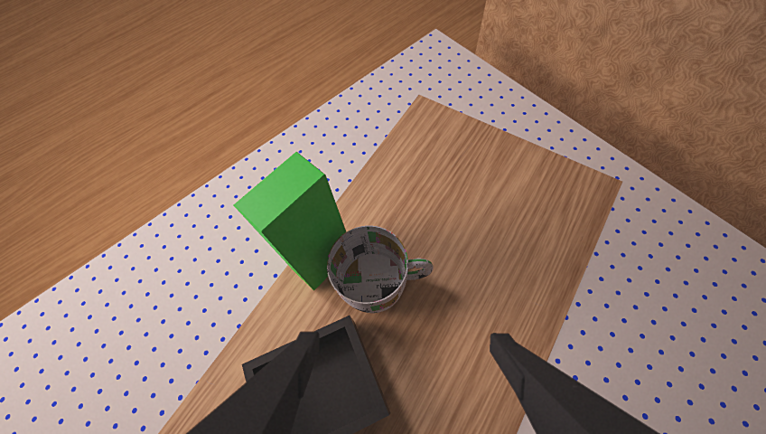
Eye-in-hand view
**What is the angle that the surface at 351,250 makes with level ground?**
around 85 degrees

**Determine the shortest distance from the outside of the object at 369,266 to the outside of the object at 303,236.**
around 5 millimeters

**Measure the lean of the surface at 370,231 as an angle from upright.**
around 1 degree

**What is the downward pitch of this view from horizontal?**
around 64 degrees

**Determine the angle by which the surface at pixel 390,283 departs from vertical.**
around 90 degrees

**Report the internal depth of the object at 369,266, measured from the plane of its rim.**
around 72 millimeters

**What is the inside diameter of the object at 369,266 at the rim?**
around 80 millimeters

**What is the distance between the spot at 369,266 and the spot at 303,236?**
around 132 millimeters

